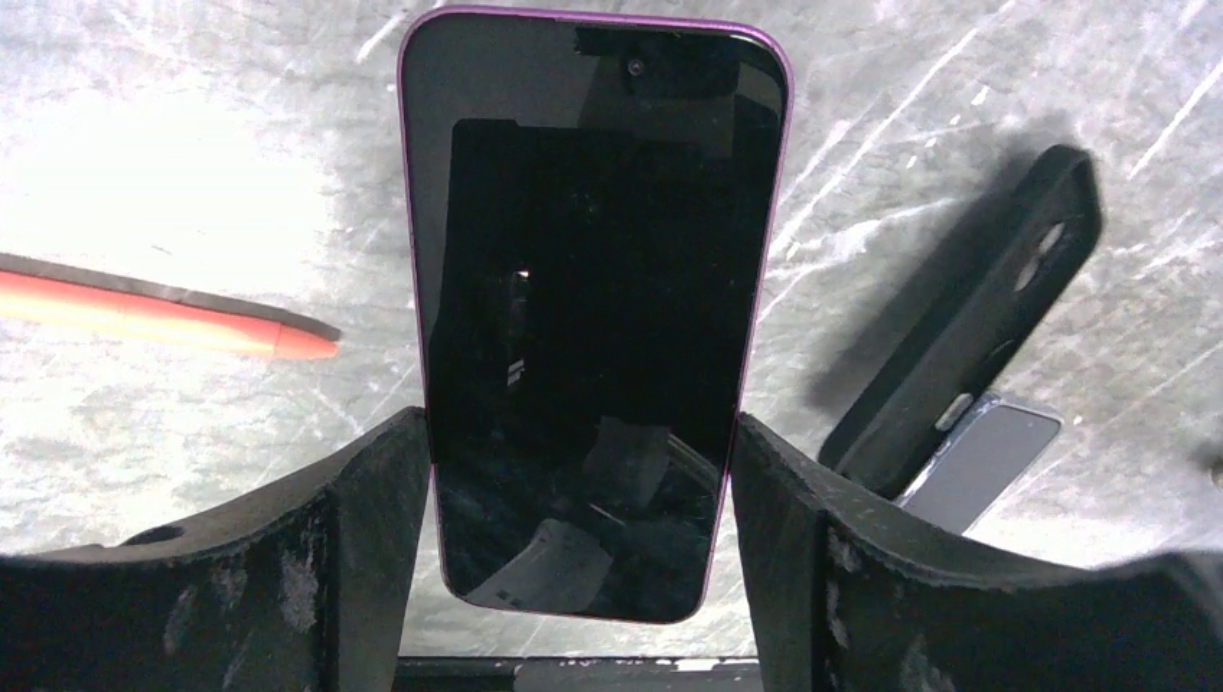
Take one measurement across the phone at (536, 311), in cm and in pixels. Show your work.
Real size ~ 6.9 cm
Endpoints: (417, 304), (751, 326)
Size in the image = sqrt((751 - 417)**2 + (326 - 304)**2) = 335 px
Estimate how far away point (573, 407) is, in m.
0.14
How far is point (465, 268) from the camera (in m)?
0.12
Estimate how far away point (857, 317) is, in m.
0.26
